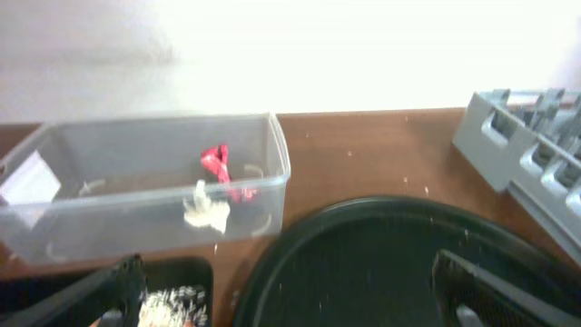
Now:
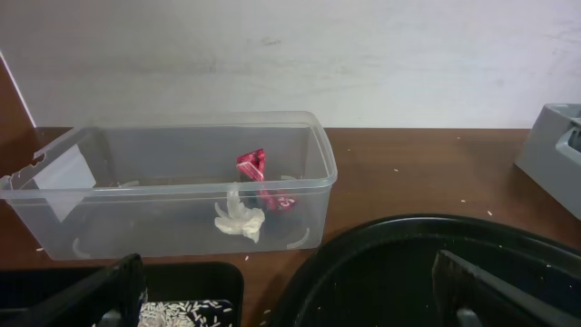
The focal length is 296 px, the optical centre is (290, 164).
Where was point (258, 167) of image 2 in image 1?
[221, 161]
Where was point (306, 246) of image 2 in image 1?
[268, 232]
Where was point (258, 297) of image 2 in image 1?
[227, 281]
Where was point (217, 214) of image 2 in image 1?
[185, 209]
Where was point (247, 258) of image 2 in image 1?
[216, 247]
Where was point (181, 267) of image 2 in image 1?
[156, 263]
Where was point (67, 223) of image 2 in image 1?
[38, 231]
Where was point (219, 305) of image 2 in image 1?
[193, 292]
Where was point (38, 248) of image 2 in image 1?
[12, 255]
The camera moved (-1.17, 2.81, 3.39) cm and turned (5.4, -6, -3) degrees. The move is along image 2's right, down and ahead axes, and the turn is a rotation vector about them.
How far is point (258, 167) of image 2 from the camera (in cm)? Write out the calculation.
Match in image 1: (221, 161)
Lens distortion: small
Corrected for the turn = (221, 161) rotated by (-5.4, 6, 3) degrees = (252, 186)
Disparity in y = 186 − 167 = 19 px
Pixels from centre = 186 − 164 = 22 px
Depth = (focal length × move down − pixels from centre × move ahead) / disparity = (296 × 2.81 − 22 × 3.39) / 19 = (831.76 − 74.58) / 19 = 757.18 / 19 = 39.9 cm
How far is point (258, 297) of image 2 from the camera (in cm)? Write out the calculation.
Match in image 1: (227, 281)
Lens distortion: small
Corrected for the turn = (227, 281) rotated by (-5.4, 6, 3) degrees = (250, 309)
Disparity in y = 309 − 297 = 12 px
Pixels from centre = 309 − 164 = 145 px
Depth = (focal length × move down − pixels from centre × move ahead) / disparity = (296 × 2.81 − 145 × 3.39) / 12 = (831.76 − 491.55) / 12 = 340.21 / 12 = 28.4 cm
